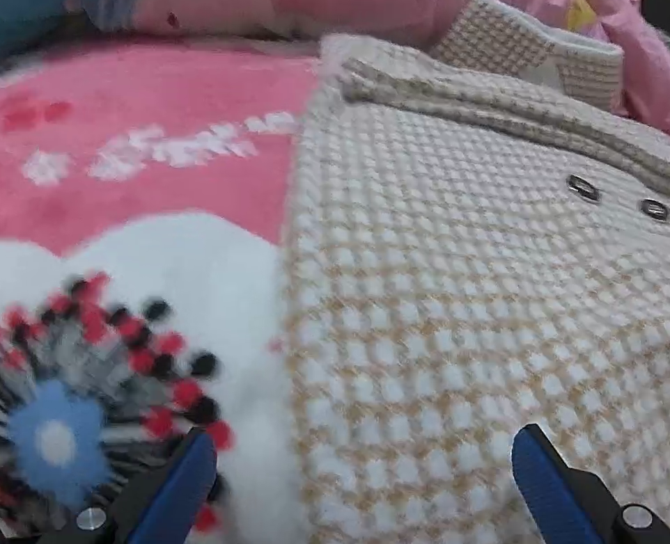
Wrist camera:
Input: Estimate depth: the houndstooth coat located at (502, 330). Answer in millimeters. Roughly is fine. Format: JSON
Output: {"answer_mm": 158}
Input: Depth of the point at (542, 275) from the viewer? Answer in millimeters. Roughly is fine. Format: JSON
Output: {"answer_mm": 185}
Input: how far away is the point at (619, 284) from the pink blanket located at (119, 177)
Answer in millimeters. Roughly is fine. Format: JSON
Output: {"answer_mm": 268}
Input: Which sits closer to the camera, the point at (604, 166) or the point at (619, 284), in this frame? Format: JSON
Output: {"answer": "point at (619, 284)"}
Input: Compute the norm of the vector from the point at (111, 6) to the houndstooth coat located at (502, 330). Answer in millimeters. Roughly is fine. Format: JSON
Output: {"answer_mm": 616}
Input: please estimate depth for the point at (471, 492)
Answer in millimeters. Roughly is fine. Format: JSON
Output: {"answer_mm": 118}
